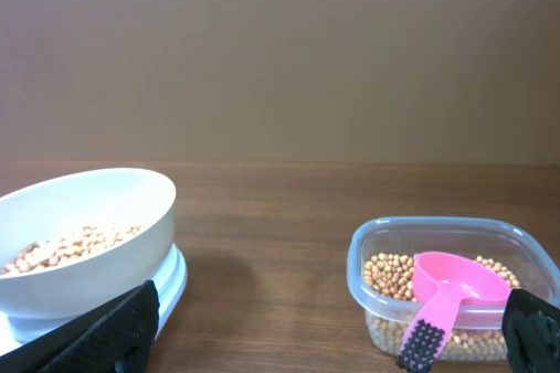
Up or down from the gripper's aim in the wrist cam: how far to the white scale at 8,332?
Answer:
Down: 165 mm
Is the gripper currently to the right of the white bowl at 108,196, so that it must move left? (yes/no)
Answer:
Yes
Report the distance the pink scoop at 476,289 lies ahead of the fingertips along the gripper's heading.
Answer:
Roughly 165 mm
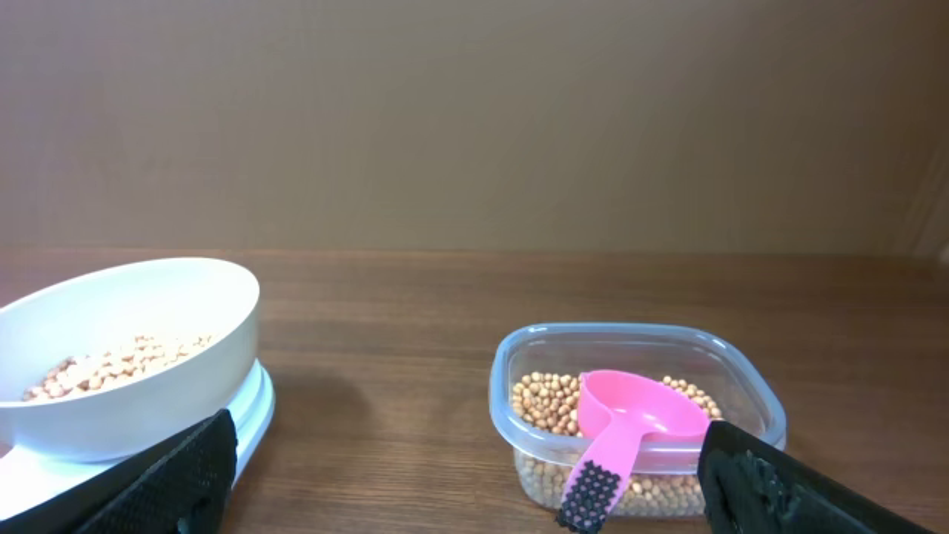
Up or down from the gripper's aim in the wrist cam: how far to the white scale at 37,476?
Answer:
Down: 155 mm
Is the gripper currently to the right of the pink scoop at 614,392, so that it must move left? (yes/no)
Answer:
No
Report the distance the pink scoop at 614,392 lies ahead of the fingertips along the gripper's heading.
Answer:
Roughly 181 mm
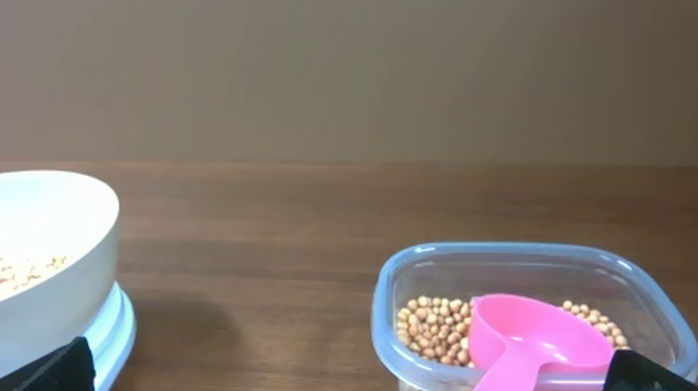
Is the gripper currently to the right of the white bowl at 35,212, so that it must move left? (yes/no)
Answer:
Yes
Report the distance the white bowl at 35,212 lies ahead of the fingertips along the gripper's heading.
Answer:
Roughly 262 mm
